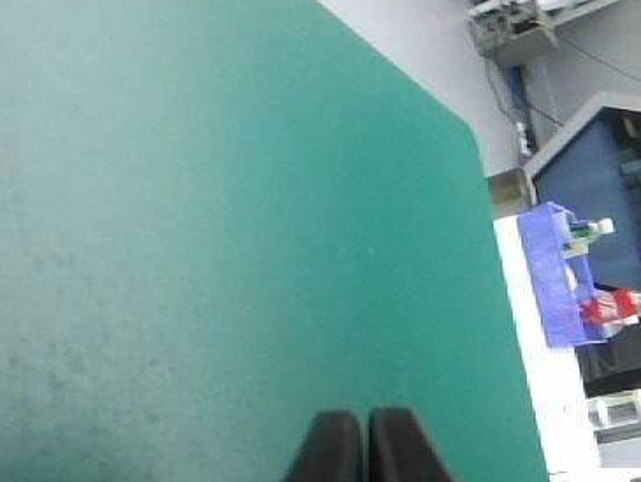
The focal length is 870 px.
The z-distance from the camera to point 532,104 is 218.7 in.
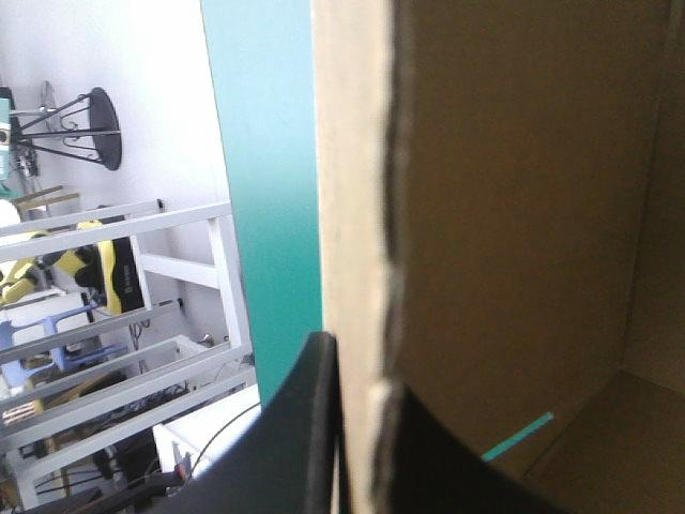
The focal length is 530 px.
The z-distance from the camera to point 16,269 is 152.5 in.
